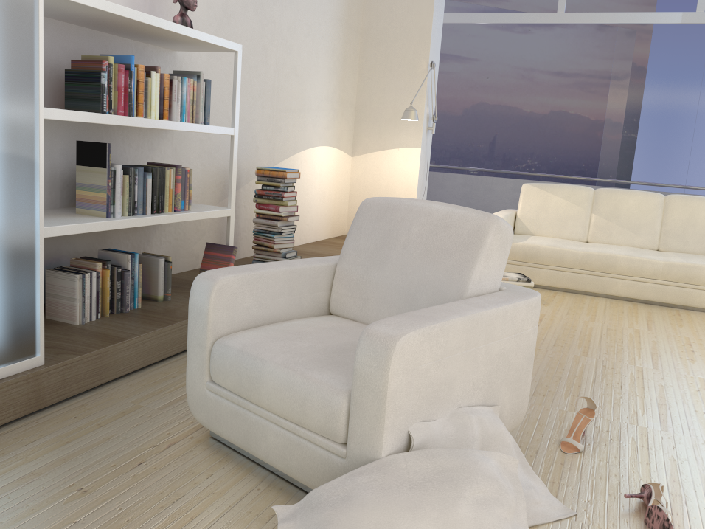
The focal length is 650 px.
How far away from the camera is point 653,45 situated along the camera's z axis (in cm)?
767

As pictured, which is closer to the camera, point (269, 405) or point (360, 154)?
point (269, 405)

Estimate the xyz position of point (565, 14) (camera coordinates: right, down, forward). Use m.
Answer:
(2.61, -3.06, 7.96)

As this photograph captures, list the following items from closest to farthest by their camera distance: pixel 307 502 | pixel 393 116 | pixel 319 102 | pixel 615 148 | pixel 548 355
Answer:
pixel 307 502 → pixel 548 355 → pixel 319 102 → pixel 393 116 → pixel 615 148

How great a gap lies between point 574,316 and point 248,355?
3.11 metres

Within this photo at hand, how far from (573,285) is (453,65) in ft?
28.3

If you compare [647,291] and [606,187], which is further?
[606,187]

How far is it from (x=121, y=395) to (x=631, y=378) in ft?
7.95

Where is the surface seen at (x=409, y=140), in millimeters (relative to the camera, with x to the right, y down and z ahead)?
(551, -1193, 6282)

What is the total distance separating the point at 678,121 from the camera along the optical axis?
25.2 ft

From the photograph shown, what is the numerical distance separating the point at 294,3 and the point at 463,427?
4105 millimetres

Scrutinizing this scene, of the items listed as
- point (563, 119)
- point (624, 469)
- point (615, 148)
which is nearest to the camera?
point (624, 469)

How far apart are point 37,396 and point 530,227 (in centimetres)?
458

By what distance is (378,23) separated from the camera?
20.5 ft

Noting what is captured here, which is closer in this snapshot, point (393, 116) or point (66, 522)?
point (66, 522)

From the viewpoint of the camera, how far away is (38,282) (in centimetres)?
234

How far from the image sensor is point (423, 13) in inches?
239

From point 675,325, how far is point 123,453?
3.79 meters

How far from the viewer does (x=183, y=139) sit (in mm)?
4050

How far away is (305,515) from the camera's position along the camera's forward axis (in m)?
1.63

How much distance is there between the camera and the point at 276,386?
1969mm

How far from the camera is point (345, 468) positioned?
5.94 ft

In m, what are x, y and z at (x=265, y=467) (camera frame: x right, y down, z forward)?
(-0.28, 0.65, 2.11)
